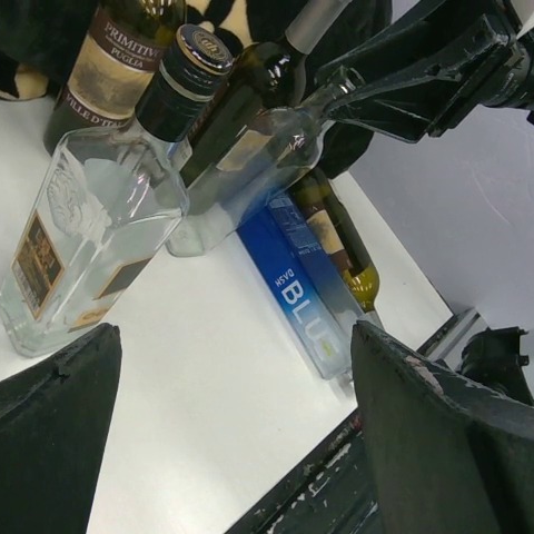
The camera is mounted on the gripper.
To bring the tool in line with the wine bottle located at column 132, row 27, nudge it left.
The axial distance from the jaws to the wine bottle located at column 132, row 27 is 0.315m.
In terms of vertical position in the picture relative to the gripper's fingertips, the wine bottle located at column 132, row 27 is further up.
